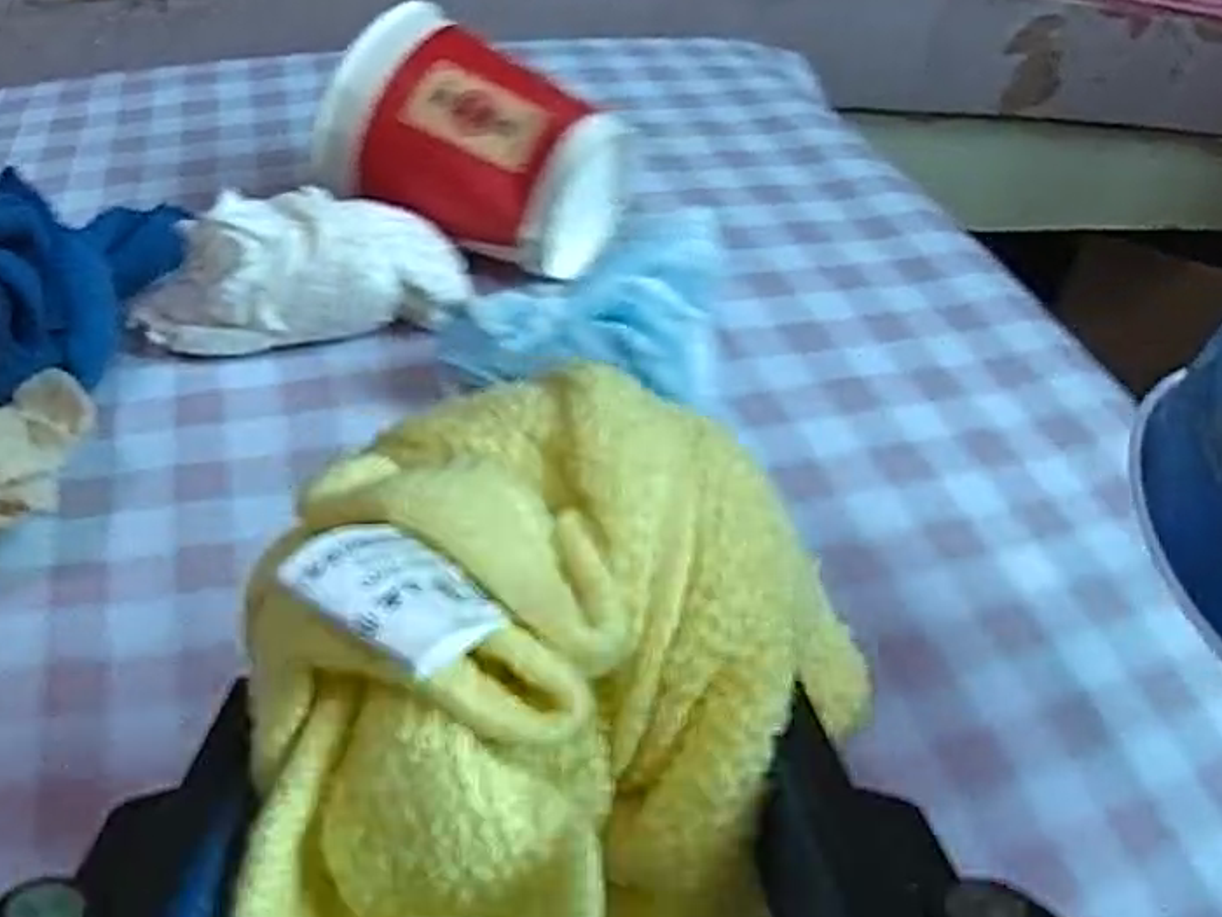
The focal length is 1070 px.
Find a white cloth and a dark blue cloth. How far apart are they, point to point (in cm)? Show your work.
White cloth: at (309, 275), depth ≈ 27.5 cm
Dark blue cloth: at (39, 301), depth ≈ 24.0 cm
Difference across the image ≈ 6.2 cm
Depth difference = 27.5 - 24.0 = 3.5 cm
Total distance = √(difference across the image² + depth difference²) = √(6.2² + 3.5²) = 7.1 cm
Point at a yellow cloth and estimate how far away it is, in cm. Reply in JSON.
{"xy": [528, 711], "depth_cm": 8.9}
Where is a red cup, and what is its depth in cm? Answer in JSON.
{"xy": [466, 135], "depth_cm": 29.9}
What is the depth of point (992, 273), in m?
0.343
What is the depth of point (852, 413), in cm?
28.1
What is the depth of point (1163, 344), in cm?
91.3
